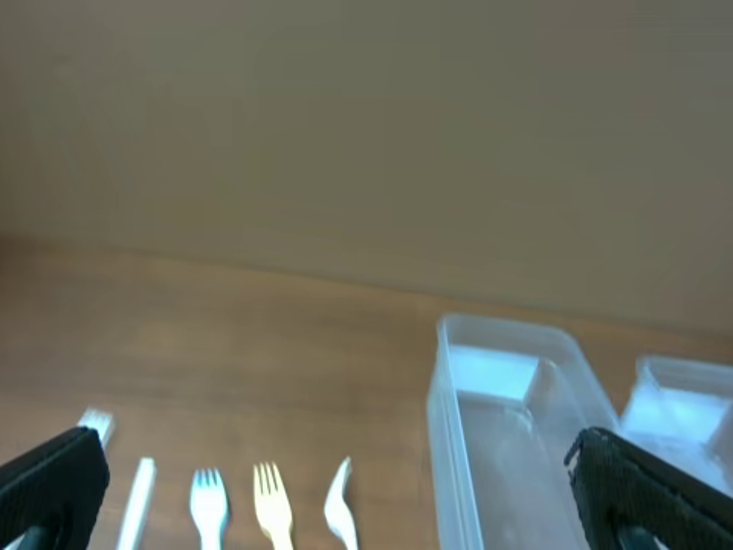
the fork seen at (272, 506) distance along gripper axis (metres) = 0.196
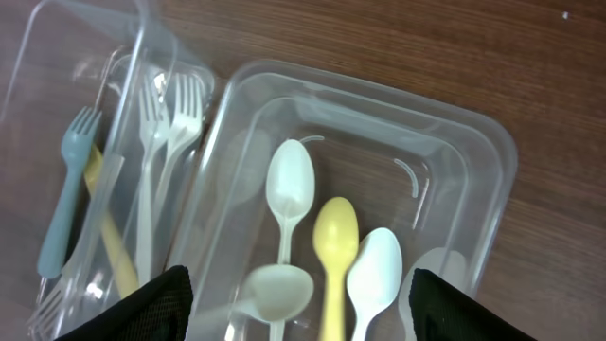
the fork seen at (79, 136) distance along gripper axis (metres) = 0.171
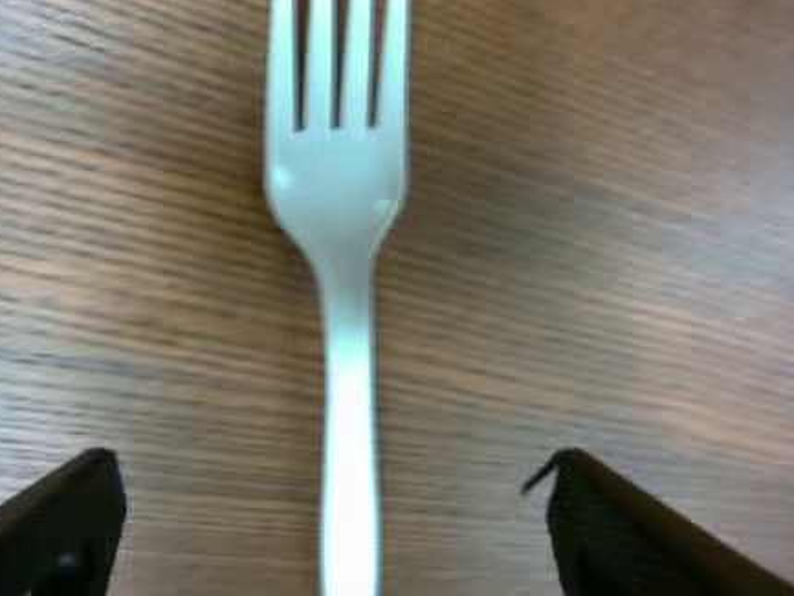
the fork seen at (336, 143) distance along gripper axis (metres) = 0.041
